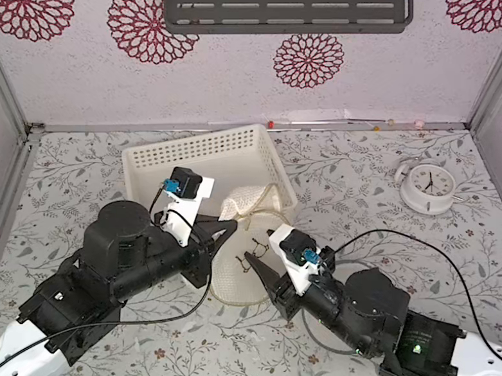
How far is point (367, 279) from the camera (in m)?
0.533
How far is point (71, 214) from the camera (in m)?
1.067
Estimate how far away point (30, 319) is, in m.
0.492
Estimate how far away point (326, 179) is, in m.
1.128
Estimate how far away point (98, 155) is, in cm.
117.8
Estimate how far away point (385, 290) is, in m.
0.525
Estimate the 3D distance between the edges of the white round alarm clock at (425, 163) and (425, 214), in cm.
12.1
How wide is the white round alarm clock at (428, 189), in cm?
11.6
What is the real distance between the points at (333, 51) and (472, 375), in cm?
80.6
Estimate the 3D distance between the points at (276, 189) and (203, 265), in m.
0.197
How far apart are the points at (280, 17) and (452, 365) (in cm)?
68.4
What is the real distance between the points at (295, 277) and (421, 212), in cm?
58.1
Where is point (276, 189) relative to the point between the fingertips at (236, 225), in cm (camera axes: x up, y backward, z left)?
4.9, -5.1, -6.2
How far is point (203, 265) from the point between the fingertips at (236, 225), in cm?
10.8
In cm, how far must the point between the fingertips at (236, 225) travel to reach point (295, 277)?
12.5
